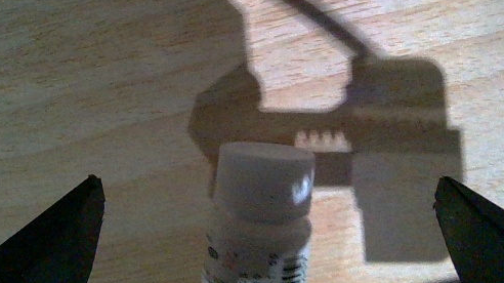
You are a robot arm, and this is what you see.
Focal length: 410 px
distance camera to the medicine bottle at 258,256: 9.9 cm
the medicine bottle at 258,256 offset left or right: Left: 0.2 cm
